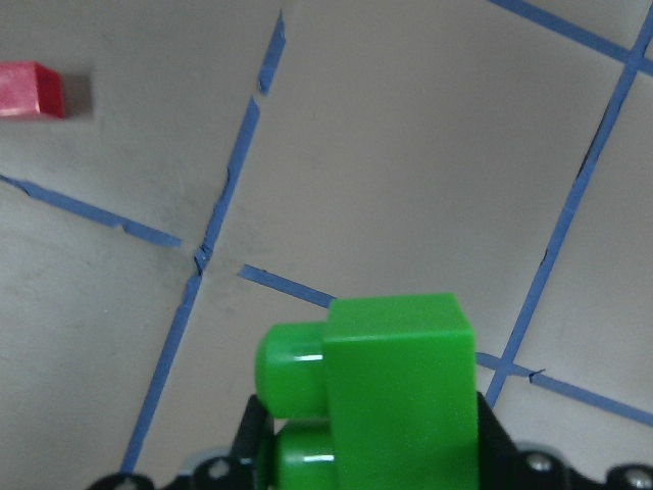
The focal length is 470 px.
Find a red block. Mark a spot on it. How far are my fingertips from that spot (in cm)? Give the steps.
Where the fingertips would meet: at (363, 415), depth ≈ 16.0 cm
Red block: at (31, 87), depth ≈ 28.8 cm
Ahead = object depth - fingertip depth = 28.8 - 16.0 = 12.8 cm
Right of the fingertips ≈ -19.4 cm
Down from the fingertips ≈ -15.4 cm
Total distance = √(ahead² + right² + down²) = √(12.8² + (-19.4)² + (-15.4)²) = 27.9 cm
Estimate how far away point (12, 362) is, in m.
0.342
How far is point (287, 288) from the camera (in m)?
0.343
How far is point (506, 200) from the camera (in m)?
0.342
